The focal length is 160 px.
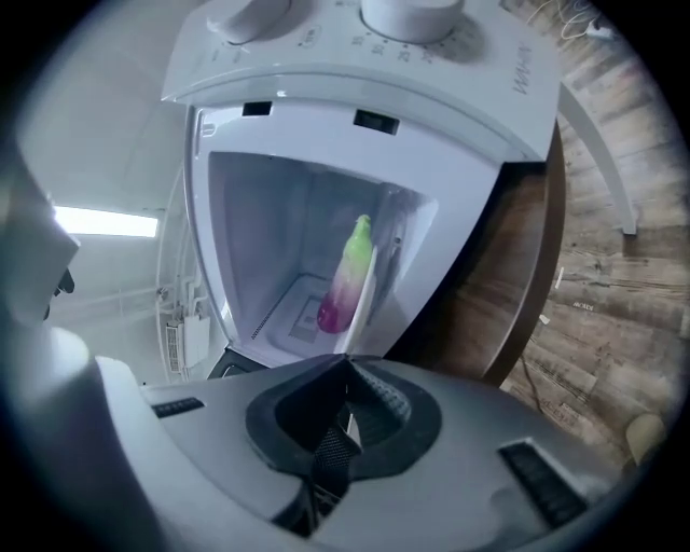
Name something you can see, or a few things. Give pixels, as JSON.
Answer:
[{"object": "white plate", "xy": [368, 293]}, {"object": "microwave", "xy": [431, 102]}, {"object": "eggplant", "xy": [346, 278]}]

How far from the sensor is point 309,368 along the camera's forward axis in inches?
3.12

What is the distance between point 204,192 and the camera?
11.4cm

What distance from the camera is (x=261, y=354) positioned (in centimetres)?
22.2

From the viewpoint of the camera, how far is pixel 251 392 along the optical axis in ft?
0.164

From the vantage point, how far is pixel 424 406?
48 millimetres

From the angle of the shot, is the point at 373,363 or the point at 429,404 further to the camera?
the point at 373,363

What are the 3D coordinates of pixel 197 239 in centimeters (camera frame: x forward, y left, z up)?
(13.5, 15.7, 3.4)

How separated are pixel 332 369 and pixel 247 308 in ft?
0.585

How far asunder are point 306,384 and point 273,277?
22.6 cm

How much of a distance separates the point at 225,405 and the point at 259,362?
0.748 ft

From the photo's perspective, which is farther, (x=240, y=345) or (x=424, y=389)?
(x=240, y=345)

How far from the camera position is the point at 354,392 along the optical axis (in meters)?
0.092

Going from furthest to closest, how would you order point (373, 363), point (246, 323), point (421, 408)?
point (246, 323) → point (373, 363) → point (421, 408)

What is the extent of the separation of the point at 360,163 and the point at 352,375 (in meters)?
0.136

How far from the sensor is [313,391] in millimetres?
70

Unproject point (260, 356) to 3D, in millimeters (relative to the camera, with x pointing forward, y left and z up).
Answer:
(222, 136, -132)

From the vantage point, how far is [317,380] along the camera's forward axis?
0.238ft
